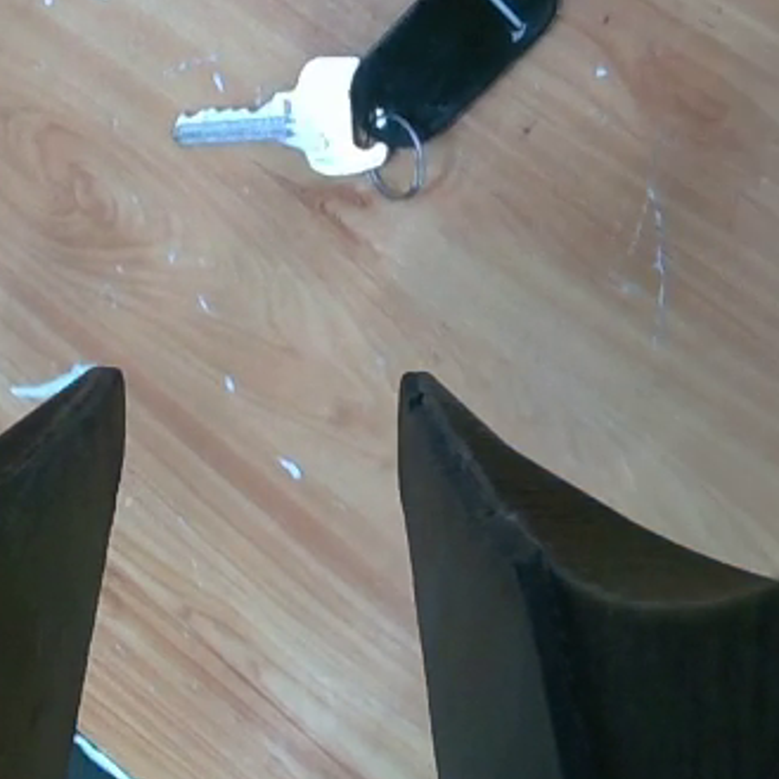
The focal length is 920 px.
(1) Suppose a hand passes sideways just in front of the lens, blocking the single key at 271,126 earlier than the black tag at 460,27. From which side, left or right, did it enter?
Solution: left
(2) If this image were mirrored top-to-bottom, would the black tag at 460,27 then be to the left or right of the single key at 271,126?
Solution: right
